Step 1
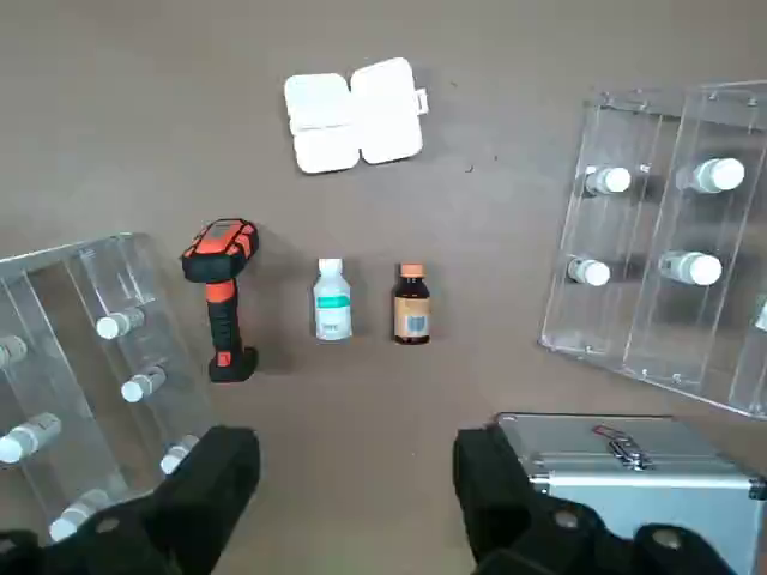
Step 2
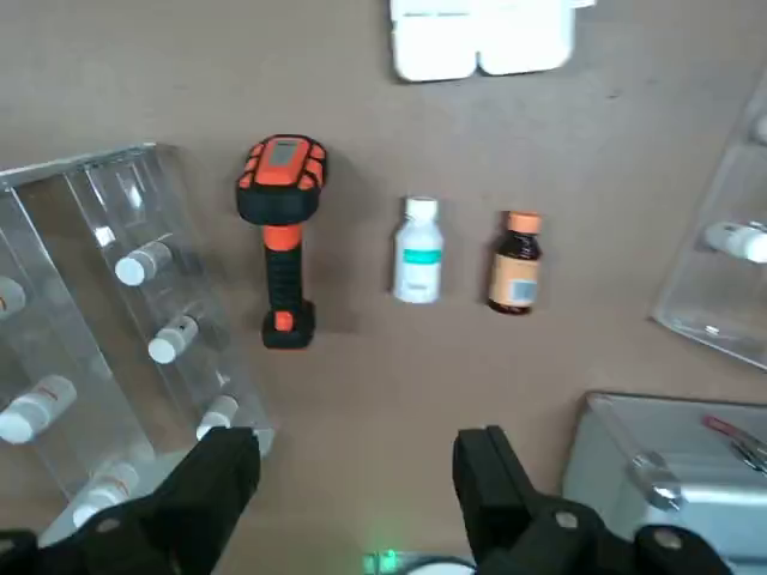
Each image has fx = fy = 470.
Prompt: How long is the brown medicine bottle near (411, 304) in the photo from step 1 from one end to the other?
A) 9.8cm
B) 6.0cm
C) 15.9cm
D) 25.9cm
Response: A)

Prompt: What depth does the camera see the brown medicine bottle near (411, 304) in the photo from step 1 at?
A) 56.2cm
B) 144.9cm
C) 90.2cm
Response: A)

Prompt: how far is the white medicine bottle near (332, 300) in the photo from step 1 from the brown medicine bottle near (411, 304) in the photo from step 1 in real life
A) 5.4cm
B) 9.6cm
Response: B)

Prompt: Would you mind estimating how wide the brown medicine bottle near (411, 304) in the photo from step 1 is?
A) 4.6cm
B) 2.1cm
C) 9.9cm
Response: A)

